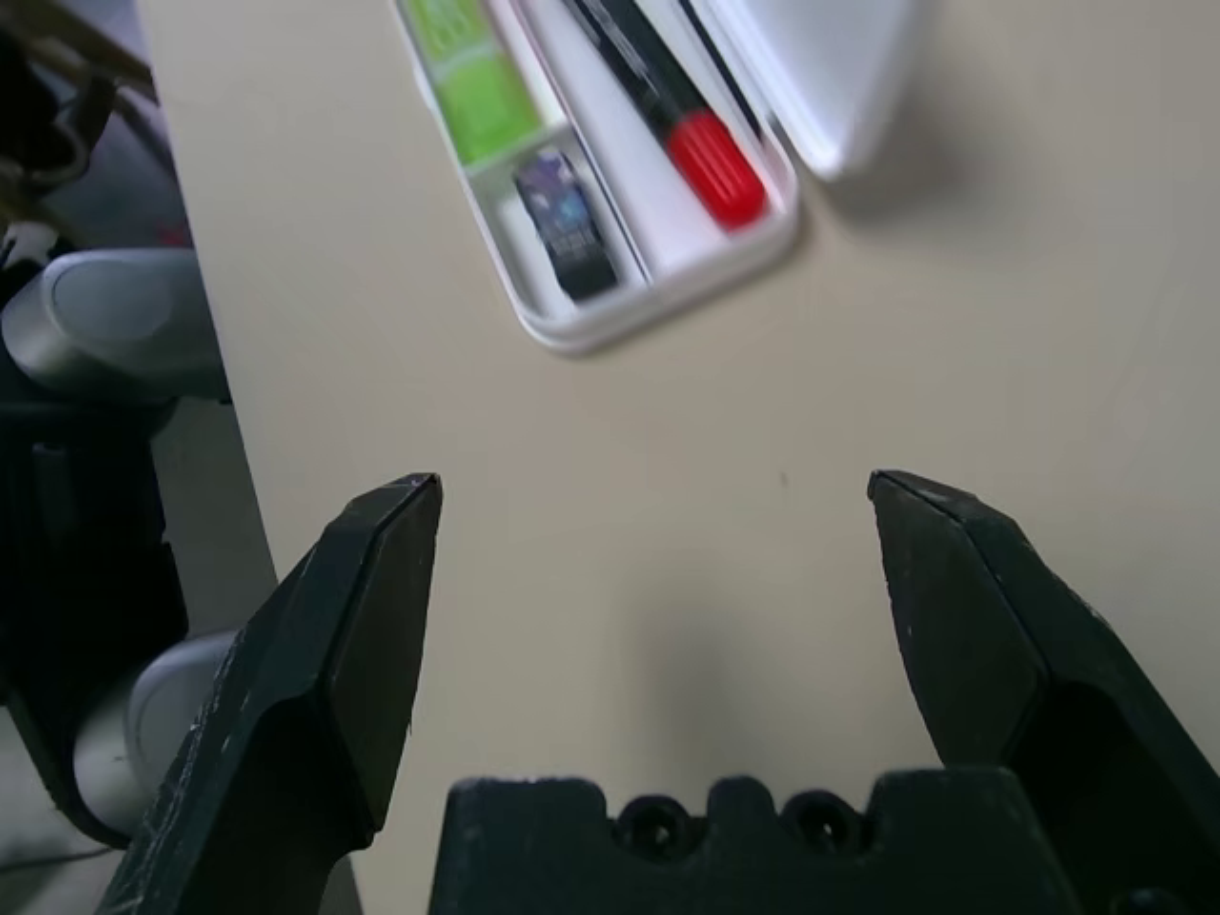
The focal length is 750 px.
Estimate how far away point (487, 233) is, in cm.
22.5
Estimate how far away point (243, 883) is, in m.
0.067
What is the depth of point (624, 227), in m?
0.218
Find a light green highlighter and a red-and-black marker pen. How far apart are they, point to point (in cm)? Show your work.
Light green highlighter: pixel (485, 100), depth ≈ 23.3 cm
Red-and-black marker pen: pixel (696, 142), depth ≈ 21.1 cm
Difference across the image ≈ 6.7 cm
Depth difference = 23.3 − 21.1 = 2.2 cm
Total distance = √(difference across the image² + depth difference²) = √(6.7² + 2.2²) = 7.1 cm
